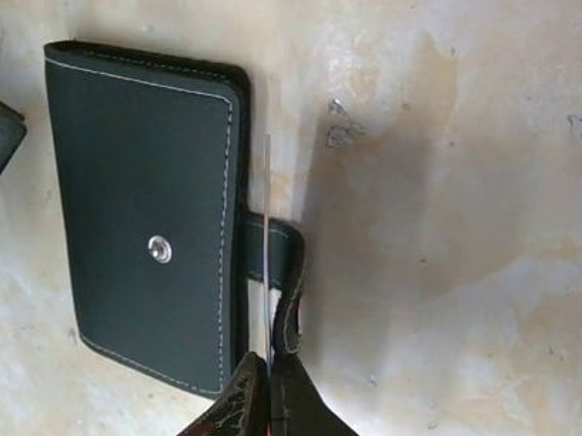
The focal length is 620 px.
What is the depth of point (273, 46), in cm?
15.7
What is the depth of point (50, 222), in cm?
24.9
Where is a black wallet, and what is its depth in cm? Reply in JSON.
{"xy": [150, 110], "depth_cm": 16.9}
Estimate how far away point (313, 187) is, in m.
0.17
